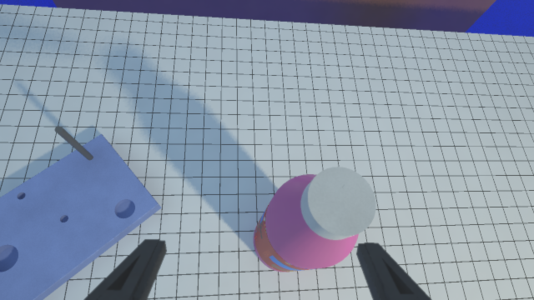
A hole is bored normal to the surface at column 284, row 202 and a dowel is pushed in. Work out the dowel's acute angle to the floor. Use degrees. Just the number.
24
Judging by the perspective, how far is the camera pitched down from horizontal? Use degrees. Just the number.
66
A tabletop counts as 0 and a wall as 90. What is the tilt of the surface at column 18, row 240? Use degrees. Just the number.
0
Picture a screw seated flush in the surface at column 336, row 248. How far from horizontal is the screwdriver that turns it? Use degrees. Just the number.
24
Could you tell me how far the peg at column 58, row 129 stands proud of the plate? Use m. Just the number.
0.05
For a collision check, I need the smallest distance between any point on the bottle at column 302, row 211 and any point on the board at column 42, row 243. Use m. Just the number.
0.08
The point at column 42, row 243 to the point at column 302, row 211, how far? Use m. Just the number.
0.21
